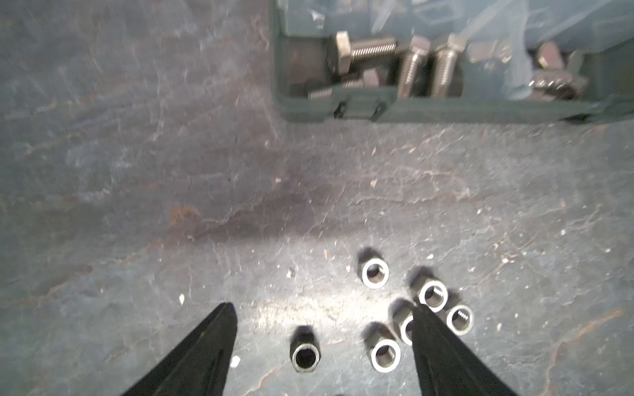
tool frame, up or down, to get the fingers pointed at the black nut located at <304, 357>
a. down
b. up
a
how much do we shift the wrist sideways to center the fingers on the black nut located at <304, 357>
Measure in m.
0.011 m left.
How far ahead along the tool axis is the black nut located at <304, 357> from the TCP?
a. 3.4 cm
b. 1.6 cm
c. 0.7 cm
a
